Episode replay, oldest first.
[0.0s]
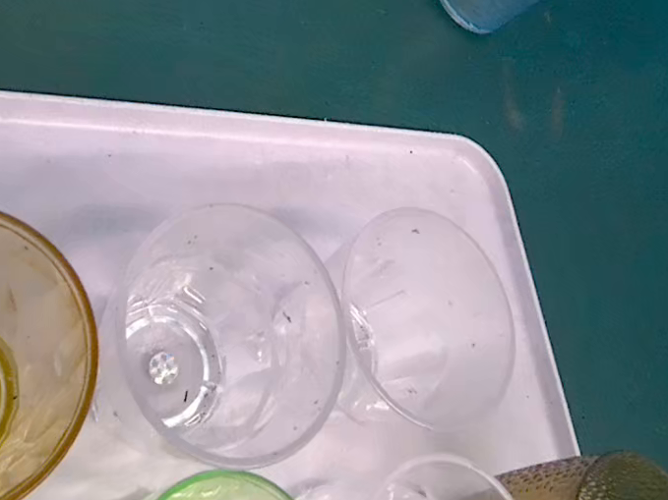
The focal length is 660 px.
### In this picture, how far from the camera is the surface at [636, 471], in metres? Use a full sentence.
From where the picture was taken, the surface at [636, 471] is about 0.291 m away.

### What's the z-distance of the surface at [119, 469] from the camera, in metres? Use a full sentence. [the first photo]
The depth of the surface at [119, 469] is 0.265 m.

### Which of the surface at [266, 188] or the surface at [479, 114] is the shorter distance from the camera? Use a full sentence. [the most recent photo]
Of the surface at [266, 188] and the surface at [479, 114], nearest the camera position is the surface at [266, 188].

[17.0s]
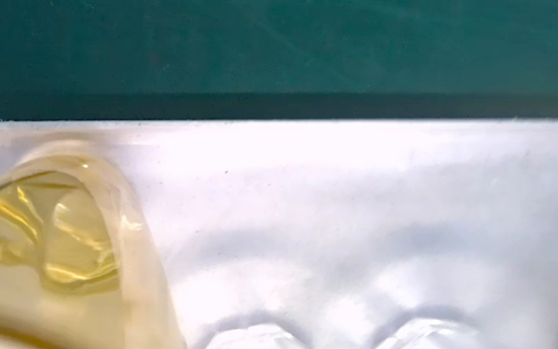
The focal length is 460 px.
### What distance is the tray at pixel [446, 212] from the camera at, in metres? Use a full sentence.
The tray at pixel [446, 212] lies at roughly 0.234 m from the camera.

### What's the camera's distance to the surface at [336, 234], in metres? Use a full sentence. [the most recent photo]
The surface at [336, 234] appears at a camera distance of 0.217 m.

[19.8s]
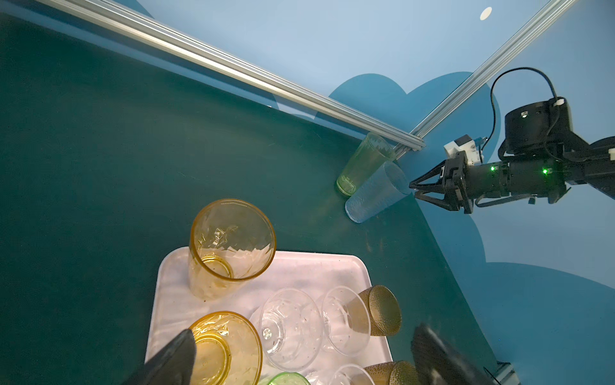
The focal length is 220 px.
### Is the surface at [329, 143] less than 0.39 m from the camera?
No

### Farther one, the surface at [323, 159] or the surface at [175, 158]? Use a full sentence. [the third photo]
Checking the surface at [323, 159] against the surface at [175, 158], the farther from the camera turns out to be the surface at [323, 159].

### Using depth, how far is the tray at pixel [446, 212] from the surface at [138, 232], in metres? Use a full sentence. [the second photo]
Measured in 3D, the distance from the tray at pixel [446, 212] to the surface at [138, 232] is 0.139 m.

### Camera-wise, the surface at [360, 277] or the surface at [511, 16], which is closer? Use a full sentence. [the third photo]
Between the surface at [360, 277] and the surface at [511, 16], the one more in the foreground is the surface at [360, 277].

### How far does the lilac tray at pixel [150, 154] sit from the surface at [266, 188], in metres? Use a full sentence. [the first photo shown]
The lilac tray at pixel [150, 154] lies at a distance from the surface at [266, 188] of about 0.063 m.

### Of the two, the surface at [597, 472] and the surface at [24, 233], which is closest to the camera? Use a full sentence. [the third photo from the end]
Of the two, the surface at [597, 472] and the surface at [24, 233], the one nearest the camera is the surface at [24, 233].

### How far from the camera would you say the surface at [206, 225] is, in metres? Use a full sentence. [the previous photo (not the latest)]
The distance between the camera and the surface at [206, 225] comes out to 0.197 m.

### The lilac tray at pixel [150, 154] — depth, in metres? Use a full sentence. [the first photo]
Measured from the camera, the lilac tray at pixel [150, 154] is 0.306 m away.

